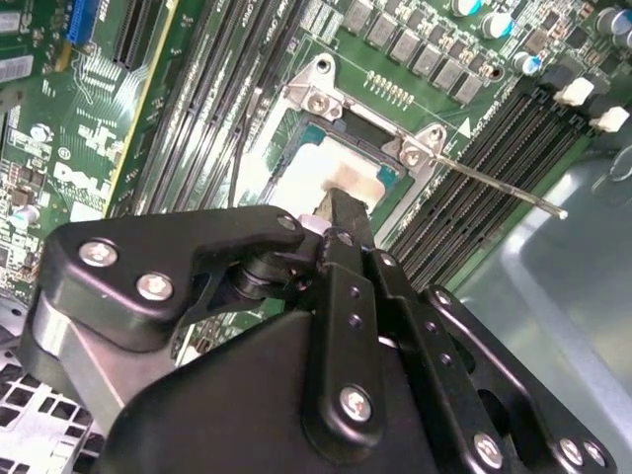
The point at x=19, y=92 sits 0.135 m from the camera.
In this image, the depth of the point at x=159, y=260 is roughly 0.074 m.
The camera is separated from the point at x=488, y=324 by 0.186 m.
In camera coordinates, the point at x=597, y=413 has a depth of 0.127 m.
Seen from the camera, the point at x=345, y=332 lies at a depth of 0.077 m.
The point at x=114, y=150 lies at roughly 0.174 m from the camera.
